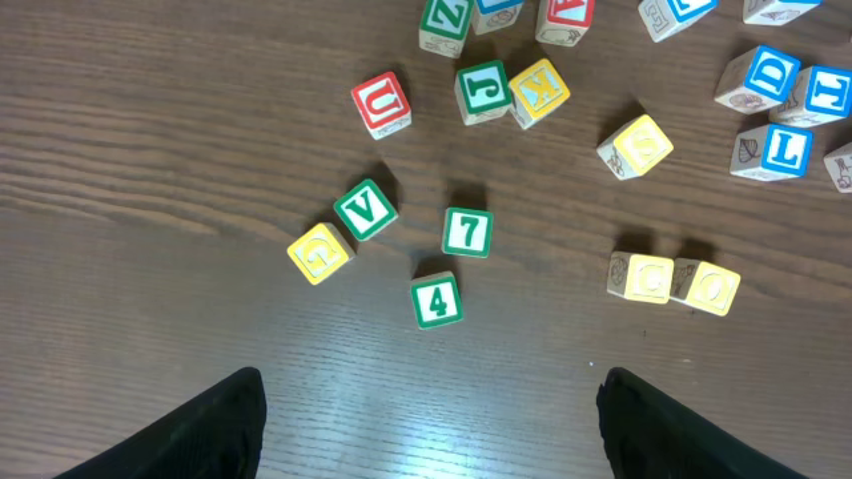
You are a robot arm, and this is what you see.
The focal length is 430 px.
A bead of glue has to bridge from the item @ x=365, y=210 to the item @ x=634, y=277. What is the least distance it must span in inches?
6

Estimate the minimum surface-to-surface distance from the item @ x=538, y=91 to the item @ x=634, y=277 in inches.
4

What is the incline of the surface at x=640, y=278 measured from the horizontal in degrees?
1

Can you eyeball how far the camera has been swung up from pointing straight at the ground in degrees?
2

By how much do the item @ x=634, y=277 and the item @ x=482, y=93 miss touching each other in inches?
5

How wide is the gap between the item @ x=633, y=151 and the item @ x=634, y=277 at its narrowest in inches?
2

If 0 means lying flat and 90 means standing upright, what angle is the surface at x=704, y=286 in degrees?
1

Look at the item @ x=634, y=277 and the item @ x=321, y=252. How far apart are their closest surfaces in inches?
7

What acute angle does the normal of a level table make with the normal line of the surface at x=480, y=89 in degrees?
1

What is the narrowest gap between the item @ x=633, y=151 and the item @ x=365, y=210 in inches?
6

